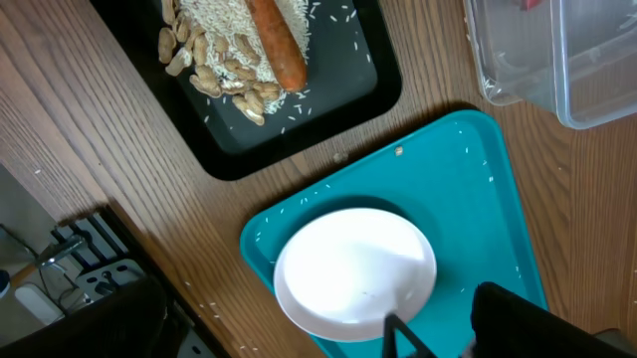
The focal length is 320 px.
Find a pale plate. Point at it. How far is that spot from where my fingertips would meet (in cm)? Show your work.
Where the fingertips would meet: at (316, 294), depth ≈ 9.5 cm
Pale plate: at (354, 269), depth ≈ 39.6 cm
Forward = object depth − fingertip depth = 39.6 − 9.5 = 30.1 cm
Right of the fingertips ≈ 4.4 cm
Down from the fingertips ≈ 7.6 cm
Total distance = √(forward² + right² + down²) = √(30.1² + 4.4² + 7.6²) = 31.4 cm
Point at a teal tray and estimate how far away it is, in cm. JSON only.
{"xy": [443, 184], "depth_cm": 35.9}
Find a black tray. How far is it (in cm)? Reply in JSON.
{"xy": [354, 85], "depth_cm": 30.0}
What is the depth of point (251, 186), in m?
0.336
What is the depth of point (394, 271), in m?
0.401
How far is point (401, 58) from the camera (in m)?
0.296
